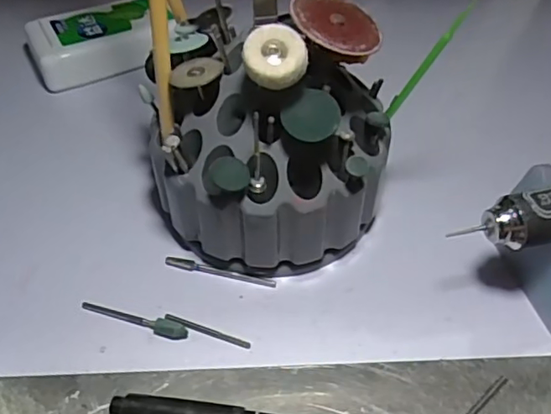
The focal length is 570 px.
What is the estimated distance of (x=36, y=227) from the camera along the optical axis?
269mm

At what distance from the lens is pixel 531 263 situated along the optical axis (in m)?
0.239

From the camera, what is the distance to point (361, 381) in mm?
215

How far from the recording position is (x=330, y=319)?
232mm

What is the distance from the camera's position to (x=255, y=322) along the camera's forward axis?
0.231 m

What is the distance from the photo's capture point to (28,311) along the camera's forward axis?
0.770 feet

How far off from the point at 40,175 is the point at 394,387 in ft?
0.672

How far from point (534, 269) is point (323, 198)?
0.314ft

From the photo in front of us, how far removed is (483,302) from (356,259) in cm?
5.5

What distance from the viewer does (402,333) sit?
8.98 inches

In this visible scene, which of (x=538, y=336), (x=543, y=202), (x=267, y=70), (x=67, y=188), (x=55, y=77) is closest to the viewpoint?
(x=267, y=70)

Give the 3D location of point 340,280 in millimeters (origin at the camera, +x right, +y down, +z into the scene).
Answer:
(28, 31, 246)

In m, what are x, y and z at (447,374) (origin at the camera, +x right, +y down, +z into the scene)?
(0.065, 0.063, 0.218)

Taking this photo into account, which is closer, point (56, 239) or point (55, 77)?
point (56, 239)

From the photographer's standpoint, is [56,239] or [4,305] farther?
[56,239]

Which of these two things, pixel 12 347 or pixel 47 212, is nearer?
pixel 12 347

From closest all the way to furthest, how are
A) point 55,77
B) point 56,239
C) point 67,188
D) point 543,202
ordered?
point 543,202 → point 56,239 → point 67,188 → point 55,77

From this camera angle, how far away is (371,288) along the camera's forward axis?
0.242 m

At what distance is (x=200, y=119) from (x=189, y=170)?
2.0 cm

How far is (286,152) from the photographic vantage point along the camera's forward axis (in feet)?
0.701

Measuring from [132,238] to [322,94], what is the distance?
0.378 feet

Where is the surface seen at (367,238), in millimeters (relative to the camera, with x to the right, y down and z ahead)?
(42, 14, 262)

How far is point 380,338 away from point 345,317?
16 millimetres
